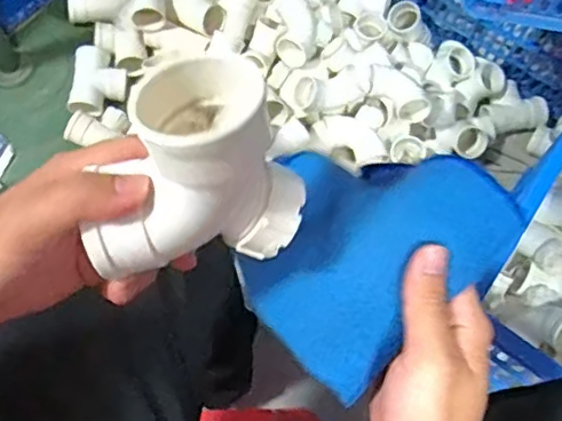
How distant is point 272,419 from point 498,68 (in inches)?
26.66

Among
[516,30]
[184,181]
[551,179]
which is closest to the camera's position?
[184,181]

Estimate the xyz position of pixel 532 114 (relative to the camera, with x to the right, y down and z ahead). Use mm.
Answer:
(428, -162, 1107)

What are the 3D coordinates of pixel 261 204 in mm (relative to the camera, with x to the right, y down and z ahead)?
(-9, -3, 302)

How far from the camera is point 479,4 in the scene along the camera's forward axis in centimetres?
72.9

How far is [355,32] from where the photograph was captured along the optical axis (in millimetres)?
1115

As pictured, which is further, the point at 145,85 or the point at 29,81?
the point at 29,81

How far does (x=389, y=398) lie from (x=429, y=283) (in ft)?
0.193

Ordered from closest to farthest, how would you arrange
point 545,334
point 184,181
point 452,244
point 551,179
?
point 184,181, point 452,244, point 551,179, point 545,334

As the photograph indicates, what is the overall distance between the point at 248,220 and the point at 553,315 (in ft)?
2.129

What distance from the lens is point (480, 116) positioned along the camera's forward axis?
110.2cm

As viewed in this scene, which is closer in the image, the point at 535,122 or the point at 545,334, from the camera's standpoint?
the point at 545,334

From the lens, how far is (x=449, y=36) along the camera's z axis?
1.141 metres

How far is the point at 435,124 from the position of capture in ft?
3.565

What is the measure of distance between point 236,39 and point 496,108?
0.458 meters

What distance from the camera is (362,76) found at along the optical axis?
1.044 m

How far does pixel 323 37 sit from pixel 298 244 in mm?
756

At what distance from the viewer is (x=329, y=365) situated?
0.350 metres

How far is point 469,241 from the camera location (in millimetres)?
326

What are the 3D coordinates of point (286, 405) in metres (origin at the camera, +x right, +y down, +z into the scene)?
(0.009, 0.296, 0.984)

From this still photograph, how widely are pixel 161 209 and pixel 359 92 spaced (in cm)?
81.1

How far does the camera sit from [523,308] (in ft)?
2.871

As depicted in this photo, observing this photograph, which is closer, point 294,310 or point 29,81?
point 294,310
